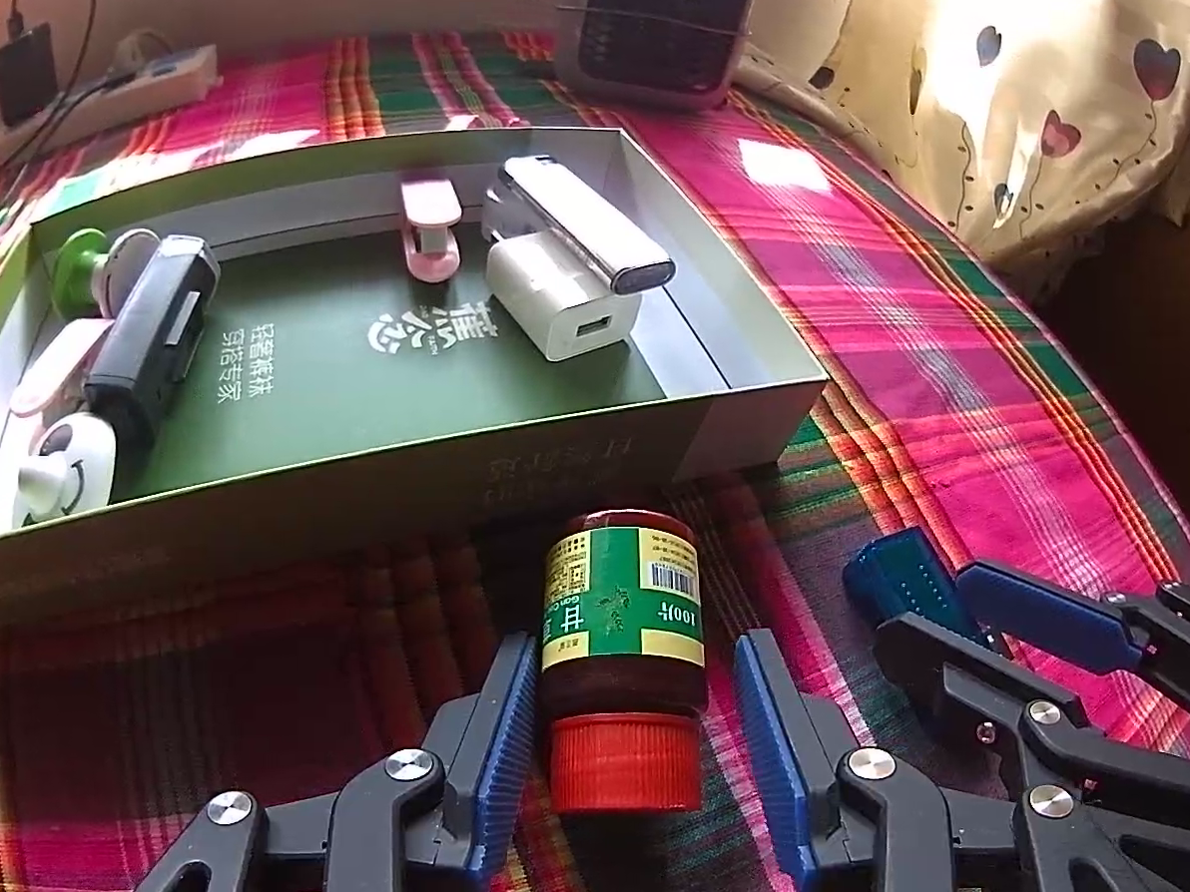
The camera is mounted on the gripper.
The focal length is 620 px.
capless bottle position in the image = No capless bottle visible
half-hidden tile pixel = Not in this picture
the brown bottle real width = 0.031 metres
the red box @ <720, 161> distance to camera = No red box in view
